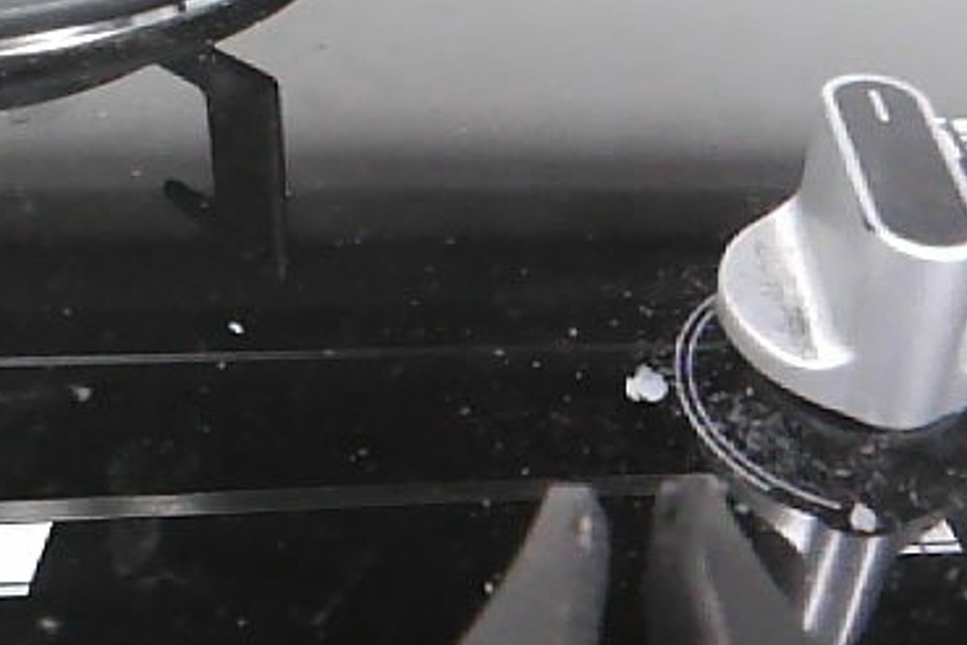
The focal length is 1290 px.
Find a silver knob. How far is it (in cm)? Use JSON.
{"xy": [863, 297], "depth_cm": 16.1}
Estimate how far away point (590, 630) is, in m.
0.087
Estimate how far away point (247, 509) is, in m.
0.164
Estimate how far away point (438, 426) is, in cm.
17.7
